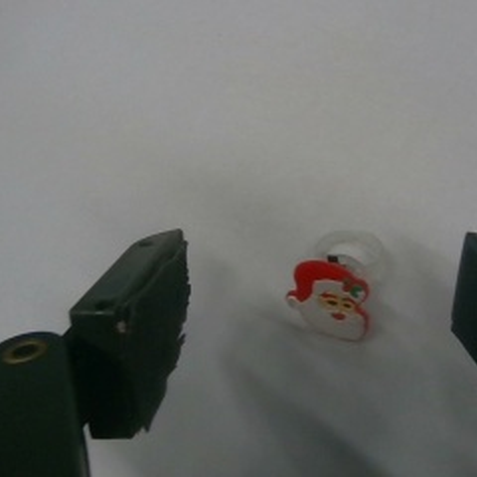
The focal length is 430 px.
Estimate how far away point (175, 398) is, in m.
0.12
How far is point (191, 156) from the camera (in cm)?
16.1
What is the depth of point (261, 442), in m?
0.11
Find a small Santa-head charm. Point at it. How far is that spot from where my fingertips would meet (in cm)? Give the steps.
Where the fingertips would meet: at (311, 263), depth ≈ 11.2 cm
Small Santa-head charm: at (328, 295), depth ≈ 11.1 cm
Forward = object depth − fingertip depth = 11.1 − 11.2 = -0.1 cm
Right of the fingertips ≈ 0.4 cm
Down from the fingertips ≈ 0.8 cm
Distance = √(forward² + right² + down²) = √((-0.1)² + 0.4² + 0.8²) = 0.9 cm
